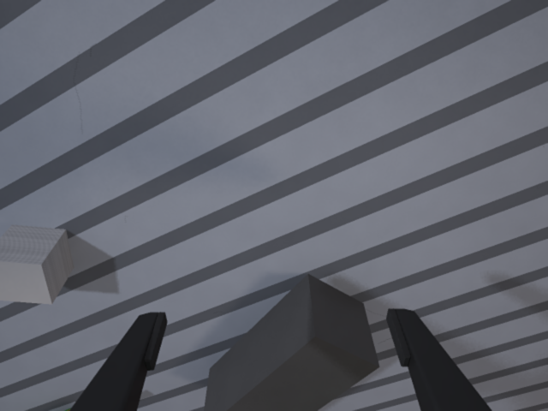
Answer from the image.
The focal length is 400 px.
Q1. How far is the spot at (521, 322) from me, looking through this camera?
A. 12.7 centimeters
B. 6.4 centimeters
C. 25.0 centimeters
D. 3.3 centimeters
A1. C

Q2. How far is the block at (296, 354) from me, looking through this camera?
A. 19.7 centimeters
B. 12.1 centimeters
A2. A

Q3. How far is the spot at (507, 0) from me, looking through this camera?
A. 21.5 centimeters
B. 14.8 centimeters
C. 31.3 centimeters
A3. B

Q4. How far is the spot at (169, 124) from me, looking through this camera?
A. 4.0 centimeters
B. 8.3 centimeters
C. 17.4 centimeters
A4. C

